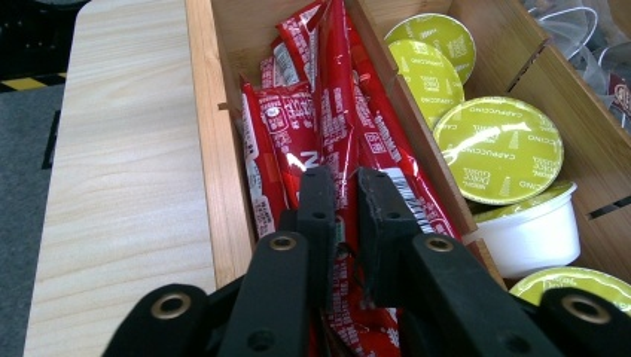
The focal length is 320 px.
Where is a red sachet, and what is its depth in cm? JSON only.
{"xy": [268, 200], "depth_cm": 10.9}
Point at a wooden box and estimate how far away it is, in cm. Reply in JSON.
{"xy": [523, 70], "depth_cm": 15.1}
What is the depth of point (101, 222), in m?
0.181
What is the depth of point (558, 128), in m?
0.139
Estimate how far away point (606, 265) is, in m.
0.132
